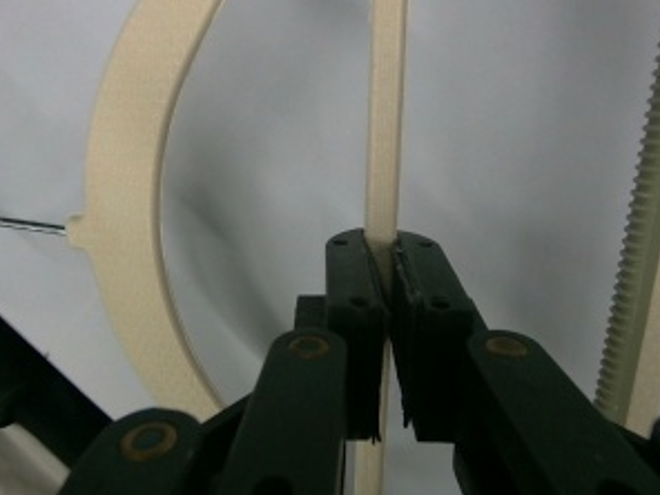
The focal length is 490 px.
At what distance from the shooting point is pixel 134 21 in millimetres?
81

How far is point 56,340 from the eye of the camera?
16.7cm

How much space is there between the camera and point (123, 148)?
88 millimetres

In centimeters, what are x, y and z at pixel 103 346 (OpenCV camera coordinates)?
(-7.6, 3.3, 16.3)

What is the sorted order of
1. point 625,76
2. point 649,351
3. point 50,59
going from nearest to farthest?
1. point 649,351
2. point 625,76
3. point 50,59

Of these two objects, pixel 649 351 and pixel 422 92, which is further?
pixel 422 92

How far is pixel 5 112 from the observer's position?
0.146m

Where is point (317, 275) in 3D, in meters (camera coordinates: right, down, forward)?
(-0.004, 0.008, 0.140)

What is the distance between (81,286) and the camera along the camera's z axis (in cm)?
15.8

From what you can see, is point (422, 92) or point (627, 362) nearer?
point (627, 362)

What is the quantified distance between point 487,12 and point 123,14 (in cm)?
9.5

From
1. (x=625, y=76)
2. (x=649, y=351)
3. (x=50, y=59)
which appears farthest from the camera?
(x=50, y=59)

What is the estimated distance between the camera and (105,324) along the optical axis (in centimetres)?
16.0

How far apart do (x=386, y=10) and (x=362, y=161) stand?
0.176ft

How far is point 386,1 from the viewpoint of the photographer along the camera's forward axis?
3.04 inches

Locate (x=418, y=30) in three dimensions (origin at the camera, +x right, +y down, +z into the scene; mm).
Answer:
(21, -53, 117)

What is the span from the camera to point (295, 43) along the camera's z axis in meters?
0.124

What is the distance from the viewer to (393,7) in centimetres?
7.7

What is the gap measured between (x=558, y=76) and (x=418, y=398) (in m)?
0.084

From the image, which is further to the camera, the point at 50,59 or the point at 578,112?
the point at 50,59

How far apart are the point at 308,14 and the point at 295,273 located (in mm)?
69

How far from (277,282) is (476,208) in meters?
0.060

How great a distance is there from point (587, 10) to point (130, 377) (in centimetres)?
17.0
